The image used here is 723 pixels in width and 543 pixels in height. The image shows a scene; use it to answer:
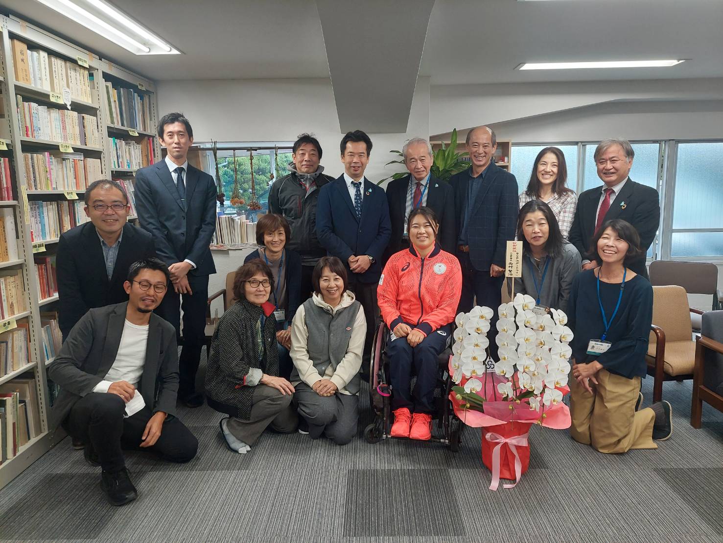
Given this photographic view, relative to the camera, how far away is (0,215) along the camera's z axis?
7.83ft

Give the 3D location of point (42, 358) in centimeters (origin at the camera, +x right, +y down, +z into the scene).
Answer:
(-183, 50, 259)

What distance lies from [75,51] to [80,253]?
172cm

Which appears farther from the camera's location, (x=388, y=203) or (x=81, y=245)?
(x=388, y=203)

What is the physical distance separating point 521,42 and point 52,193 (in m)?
3.56

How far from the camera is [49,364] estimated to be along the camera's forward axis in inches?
110

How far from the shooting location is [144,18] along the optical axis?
113 inches

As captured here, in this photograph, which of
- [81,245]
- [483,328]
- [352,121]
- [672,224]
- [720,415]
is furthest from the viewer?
[672,224]

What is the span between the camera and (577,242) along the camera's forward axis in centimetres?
308

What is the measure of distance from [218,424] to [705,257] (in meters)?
6.19

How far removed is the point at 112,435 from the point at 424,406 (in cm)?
159

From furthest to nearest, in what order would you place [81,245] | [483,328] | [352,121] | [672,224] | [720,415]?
[672,224] → [352,121] → [720,415] → [81,245] → [483,328]

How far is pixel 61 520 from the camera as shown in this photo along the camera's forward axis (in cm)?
199

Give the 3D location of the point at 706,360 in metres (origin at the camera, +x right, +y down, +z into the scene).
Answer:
(2.08, 0.54, 2.71)

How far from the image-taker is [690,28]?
3289mm

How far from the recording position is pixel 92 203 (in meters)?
2.41

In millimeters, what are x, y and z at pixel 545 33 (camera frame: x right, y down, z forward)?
(1359, -1759, 3332)

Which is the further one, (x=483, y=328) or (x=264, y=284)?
(x=264, y=284)

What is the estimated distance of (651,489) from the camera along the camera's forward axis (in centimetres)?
214

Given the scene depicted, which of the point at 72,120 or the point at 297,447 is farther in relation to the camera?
the point at 72,120

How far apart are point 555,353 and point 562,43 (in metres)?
2.79

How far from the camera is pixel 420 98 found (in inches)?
182

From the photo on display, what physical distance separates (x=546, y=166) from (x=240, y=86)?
122 inches
